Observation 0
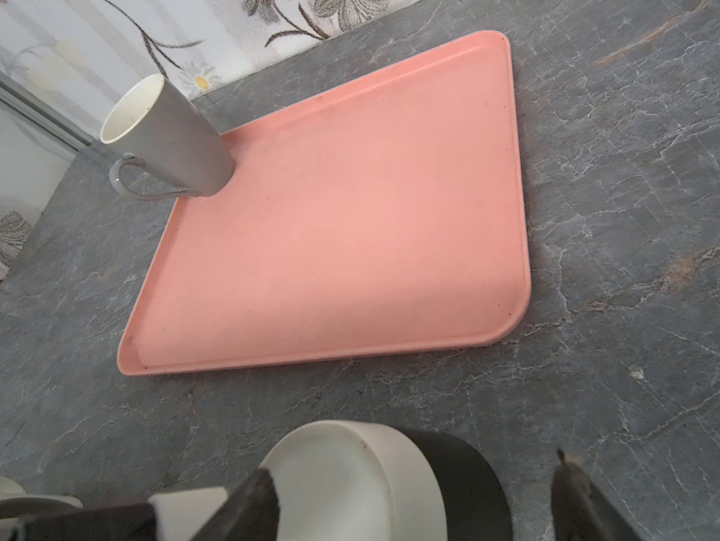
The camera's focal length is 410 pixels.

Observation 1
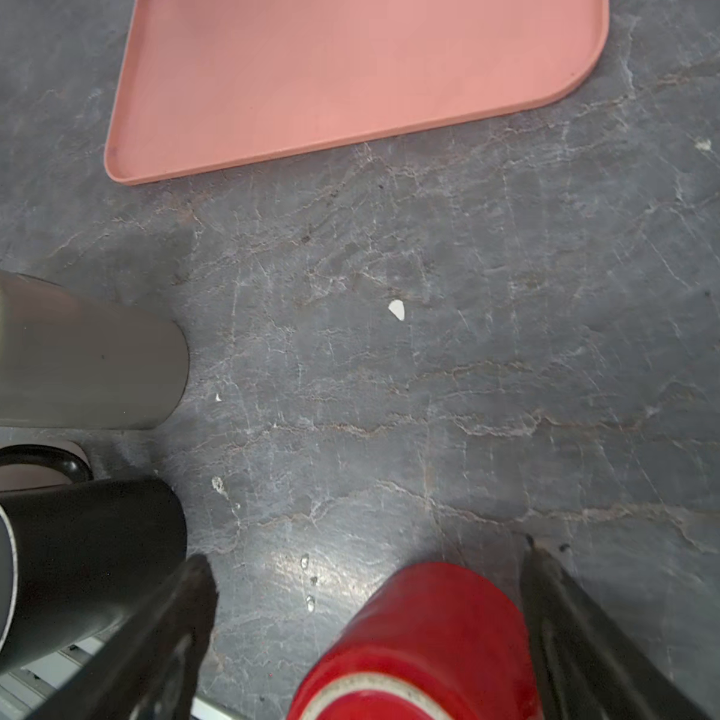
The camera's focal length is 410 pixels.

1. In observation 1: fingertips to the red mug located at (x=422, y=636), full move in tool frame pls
2.1 cm to the right, 5.6 cm down and 1.9 cm forward
